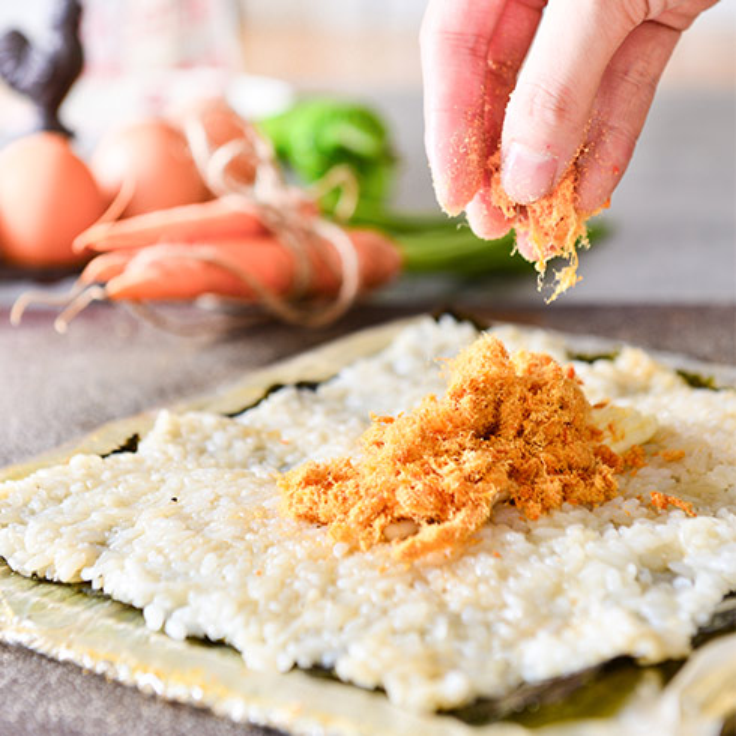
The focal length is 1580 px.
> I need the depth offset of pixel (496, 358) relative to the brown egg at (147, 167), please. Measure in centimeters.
-21.8
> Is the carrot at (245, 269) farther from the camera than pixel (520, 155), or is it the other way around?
carrot at (245, 269)
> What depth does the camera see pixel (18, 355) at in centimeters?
57.0
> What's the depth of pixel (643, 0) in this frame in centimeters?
39.1
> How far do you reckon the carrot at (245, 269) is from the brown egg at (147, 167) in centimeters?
6.9
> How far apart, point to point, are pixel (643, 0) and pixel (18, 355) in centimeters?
27.9
